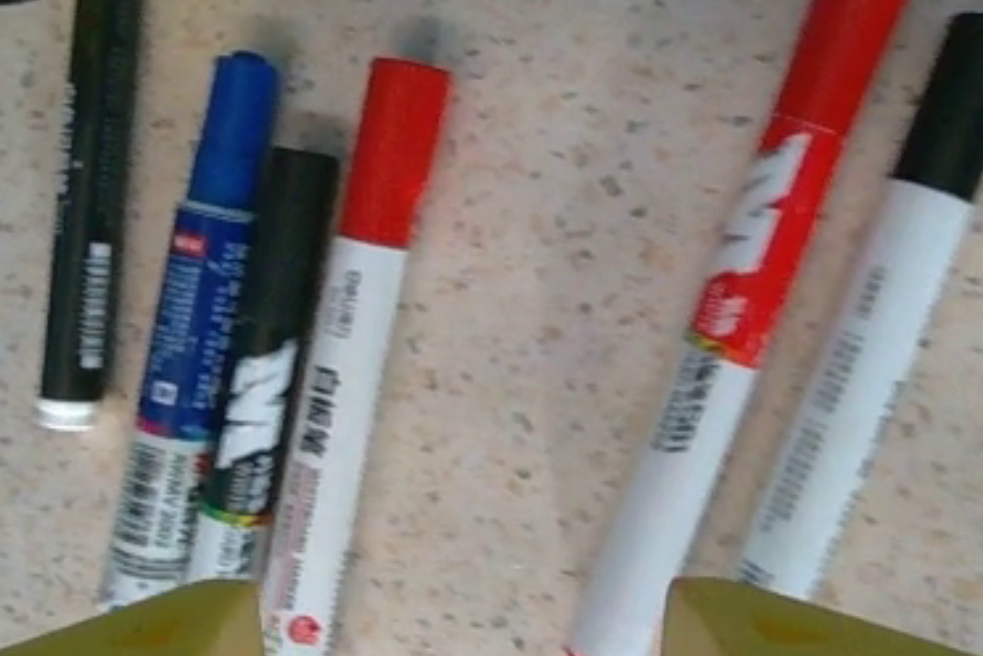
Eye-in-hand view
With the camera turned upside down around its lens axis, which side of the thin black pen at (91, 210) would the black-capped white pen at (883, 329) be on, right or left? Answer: left
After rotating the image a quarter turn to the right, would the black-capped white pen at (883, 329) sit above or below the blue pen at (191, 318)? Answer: below
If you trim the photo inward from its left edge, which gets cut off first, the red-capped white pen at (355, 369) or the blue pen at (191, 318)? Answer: the blue pen
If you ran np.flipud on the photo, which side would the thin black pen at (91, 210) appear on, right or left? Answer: left
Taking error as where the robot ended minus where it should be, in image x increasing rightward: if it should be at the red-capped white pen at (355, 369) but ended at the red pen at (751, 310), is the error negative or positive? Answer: positive
